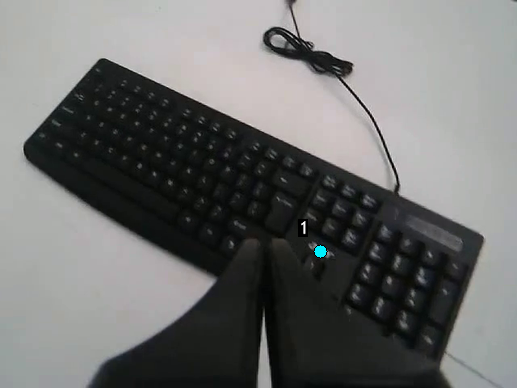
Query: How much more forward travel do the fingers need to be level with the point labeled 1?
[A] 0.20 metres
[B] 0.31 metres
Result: A
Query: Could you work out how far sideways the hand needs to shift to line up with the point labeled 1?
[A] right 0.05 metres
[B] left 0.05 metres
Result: A
